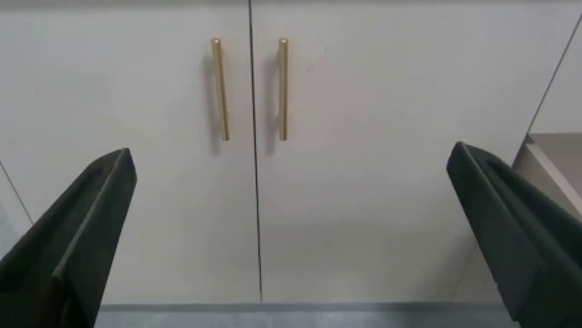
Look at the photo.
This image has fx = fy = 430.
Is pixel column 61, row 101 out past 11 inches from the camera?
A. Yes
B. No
A.
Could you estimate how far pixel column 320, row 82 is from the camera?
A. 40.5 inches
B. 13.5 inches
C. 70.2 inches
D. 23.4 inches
D.
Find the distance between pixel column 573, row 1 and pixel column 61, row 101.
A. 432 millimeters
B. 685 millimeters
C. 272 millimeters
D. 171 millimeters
B.
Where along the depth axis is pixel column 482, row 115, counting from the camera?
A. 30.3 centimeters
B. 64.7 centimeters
B.
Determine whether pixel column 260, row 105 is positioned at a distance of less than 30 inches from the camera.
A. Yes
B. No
A.
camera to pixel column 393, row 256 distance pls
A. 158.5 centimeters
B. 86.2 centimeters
B.
